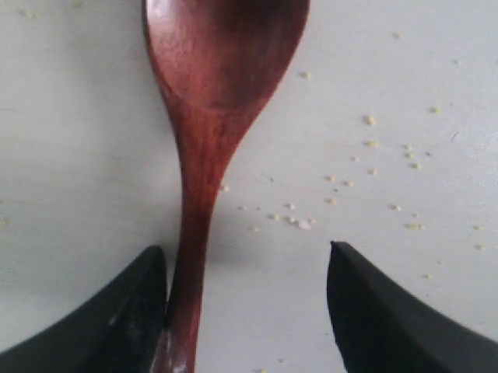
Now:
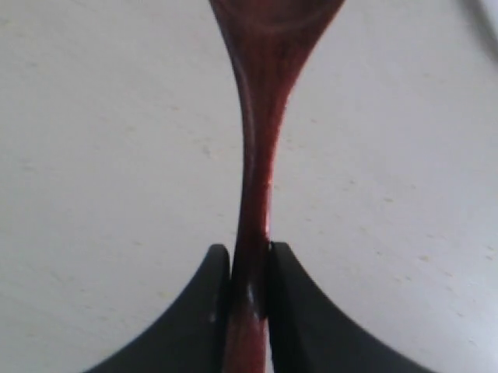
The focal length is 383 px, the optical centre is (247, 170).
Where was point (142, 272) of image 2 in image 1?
out of view
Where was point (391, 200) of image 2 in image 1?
out of view
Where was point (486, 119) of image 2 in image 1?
out of view
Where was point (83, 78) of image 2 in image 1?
[91, 207]
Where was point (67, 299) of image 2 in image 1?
out of view
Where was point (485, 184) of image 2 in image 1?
out of view
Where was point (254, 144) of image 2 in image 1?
moved
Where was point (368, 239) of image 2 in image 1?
out of view
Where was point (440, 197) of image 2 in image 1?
out of view
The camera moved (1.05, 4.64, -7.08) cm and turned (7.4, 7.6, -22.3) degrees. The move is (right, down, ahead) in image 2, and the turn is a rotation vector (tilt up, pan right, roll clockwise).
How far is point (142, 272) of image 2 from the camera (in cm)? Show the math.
Match in image 1: out of view, so can't triangulate
Estimated depth ≈ 20.6 cm
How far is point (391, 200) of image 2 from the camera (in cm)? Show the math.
Match in image 1: out of view, so can't triangulate
Estimated depth ≈ 22.7 cm
